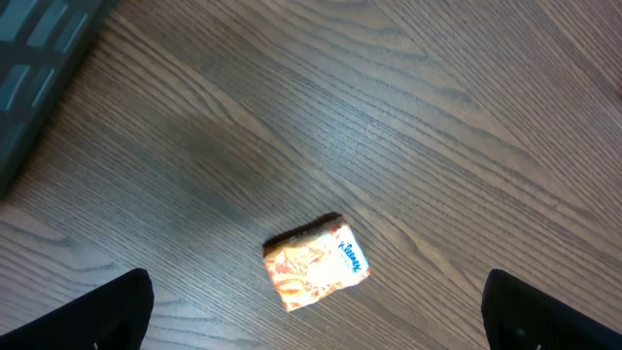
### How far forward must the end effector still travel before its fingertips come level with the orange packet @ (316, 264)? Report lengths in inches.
4.7 inches

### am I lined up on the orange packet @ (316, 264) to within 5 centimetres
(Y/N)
N

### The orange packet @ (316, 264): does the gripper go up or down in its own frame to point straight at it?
down

